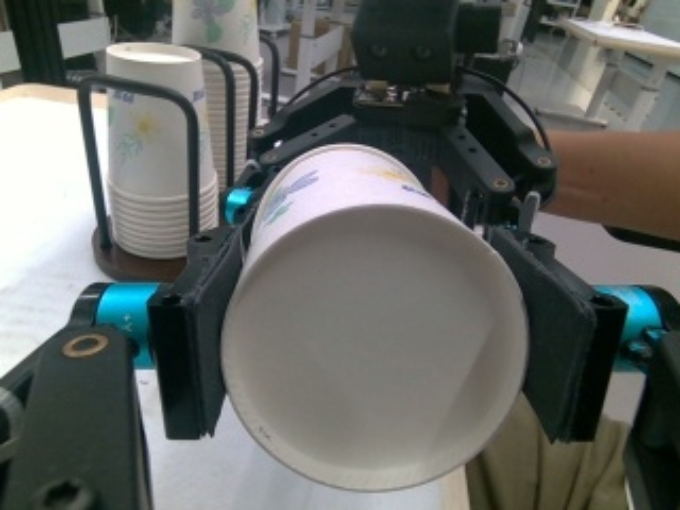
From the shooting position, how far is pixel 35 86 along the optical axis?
652 millimetres

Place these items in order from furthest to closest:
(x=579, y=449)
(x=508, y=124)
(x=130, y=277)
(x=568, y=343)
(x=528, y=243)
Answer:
1. (x=579, y=449)
2. (x=130, y=277)
3. (x=508, y=124)
4. (x=528, y=243)
5. (x=568, y=343)

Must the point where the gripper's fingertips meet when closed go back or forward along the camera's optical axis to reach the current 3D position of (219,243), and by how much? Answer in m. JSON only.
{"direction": "back", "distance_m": 0.018}

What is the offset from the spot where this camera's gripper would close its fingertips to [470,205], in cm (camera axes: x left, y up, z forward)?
(-4.6, 2.7, 7.0)

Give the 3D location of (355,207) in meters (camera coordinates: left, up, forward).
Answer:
(-0.003, 0.008, 0.075)

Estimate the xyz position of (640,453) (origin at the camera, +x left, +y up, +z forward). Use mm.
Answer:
(-46, -31, 73)

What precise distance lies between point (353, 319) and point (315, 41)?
2.78 meters

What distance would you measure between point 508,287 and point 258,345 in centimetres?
4.4

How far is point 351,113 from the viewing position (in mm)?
224

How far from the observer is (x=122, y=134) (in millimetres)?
263

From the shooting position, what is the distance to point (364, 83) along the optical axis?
216 mm

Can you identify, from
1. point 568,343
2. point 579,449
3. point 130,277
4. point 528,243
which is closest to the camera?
point 568,343

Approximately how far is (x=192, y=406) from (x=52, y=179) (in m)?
0.40

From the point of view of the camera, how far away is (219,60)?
0.973 ft

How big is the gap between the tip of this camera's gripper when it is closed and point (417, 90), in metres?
0.12

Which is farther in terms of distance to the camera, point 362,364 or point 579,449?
point 579,449

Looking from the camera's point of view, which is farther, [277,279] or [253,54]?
[253,54]

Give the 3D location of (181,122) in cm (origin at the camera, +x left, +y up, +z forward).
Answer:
(9.1, 7.7, 26.2)

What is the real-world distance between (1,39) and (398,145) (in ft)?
7.38

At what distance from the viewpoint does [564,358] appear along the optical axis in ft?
0.26

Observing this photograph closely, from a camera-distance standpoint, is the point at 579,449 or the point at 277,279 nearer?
the point at 277,279

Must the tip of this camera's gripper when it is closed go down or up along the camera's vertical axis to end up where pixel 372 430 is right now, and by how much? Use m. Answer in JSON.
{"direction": "down", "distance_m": 0.025}

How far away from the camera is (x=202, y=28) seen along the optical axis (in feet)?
1.05

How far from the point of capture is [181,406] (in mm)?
78

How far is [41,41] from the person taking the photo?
3.841ft

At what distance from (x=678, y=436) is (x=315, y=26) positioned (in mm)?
3084

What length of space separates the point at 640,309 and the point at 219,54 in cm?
31.0
